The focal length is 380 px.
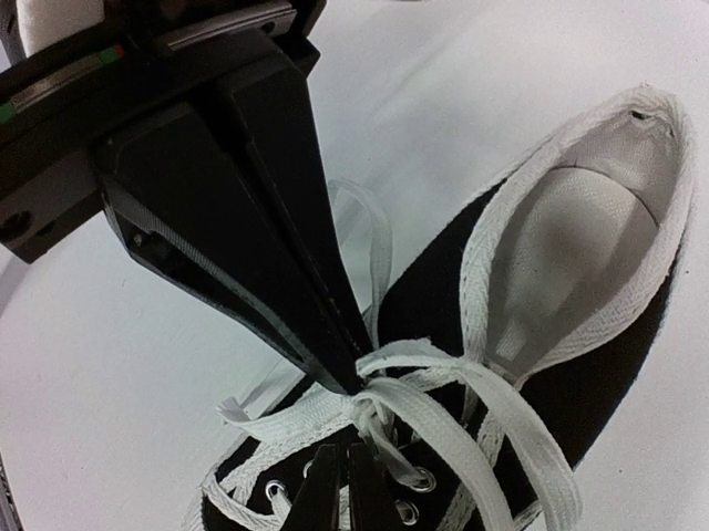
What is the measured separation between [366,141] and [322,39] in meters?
0.125

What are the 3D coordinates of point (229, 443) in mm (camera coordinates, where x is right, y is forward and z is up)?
(-55, 161, -83)

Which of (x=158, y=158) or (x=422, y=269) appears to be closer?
(x=158, y=158)

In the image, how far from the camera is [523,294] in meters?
0.114

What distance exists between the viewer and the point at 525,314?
112 mm

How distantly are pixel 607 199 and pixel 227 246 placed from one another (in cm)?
12.0

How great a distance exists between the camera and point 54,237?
85mm

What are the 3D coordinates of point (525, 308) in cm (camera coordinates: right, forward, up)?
(5.7, 11.2, -1.3)

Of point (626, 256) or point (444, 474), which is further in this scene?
point (626, 256)

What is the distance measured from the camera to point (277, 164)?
0.075 meters

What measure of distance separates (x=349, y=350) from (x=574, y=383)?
0.056 m

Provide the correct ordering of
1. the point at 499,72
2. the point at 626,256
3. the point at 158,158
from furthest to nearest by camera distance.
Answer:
1. the point at 499,72
2. the point at 626,256
3. the point at 158,158

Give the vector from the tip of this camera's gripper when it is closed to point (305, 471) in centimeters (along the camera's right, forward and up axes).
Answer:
(-1.2, 1.2, -1.1)

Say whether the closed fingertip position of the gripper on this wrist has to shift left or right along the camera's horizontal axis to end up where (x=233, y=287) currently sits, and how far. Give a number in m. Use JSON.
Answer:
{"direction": "left", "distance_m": 0.023}

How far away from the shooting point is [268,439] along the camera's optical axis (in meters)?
0.110

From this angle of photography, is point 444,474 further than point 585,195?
No

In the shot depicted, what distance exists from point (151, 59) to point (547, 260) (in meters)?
0.123

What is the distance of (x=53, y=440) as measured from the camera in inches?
7.88

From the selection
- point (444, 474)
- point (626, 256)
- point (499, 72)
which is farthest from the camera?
point (499, 72)

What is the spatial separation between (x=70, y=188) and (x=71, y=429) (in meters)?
0.231

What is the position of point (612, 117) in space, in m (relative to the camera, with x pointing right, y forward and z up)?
(0.065, 0.073, 0.037)

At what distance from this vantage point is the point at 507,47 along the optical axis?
19.9 cm

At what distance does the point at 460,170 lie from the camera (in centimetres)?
17.7

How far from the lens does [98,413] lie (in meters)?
0.194

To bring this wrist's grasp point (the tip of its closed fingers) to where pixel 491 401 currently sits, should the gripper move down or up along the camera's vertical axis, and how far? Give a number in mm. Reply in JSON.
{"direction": "up", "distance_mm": 24}

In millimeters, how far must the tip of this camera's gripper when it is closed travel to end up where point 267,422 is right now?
29

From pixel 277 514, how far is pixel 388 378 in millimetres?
61
